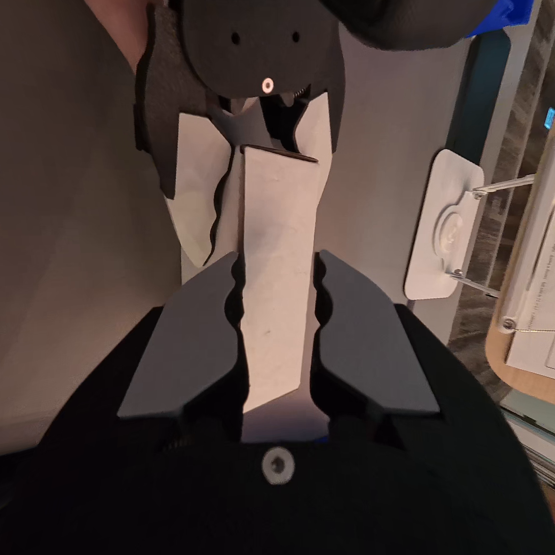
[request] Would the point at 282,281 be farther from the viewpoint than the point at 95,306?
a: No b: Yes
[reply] a
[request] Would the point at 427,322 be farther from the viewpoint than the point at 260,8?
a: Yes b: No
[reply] a
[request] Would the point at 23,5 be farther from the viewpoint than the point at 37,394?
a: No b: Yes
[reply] a
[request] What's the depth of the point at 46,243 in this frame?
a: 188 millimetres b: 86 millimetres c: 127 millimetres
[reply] a
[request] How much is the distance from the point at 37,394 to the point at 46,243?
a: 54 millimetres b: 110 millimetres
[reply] b
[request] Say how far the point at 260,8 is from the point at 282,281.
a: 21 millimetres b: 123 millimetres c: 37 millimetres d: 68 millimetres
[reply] b
